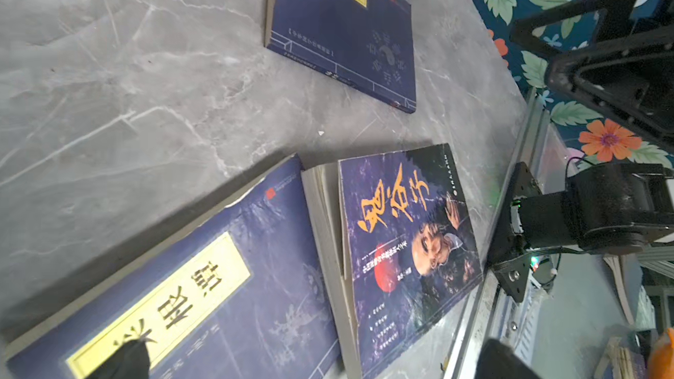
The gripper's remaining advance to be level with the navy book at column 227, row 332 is 3.0 inches.
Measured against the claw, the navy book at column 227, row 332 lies left.
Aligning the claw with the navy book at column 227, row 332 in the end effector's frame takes 1.9 inches left and 3.2 inches down.
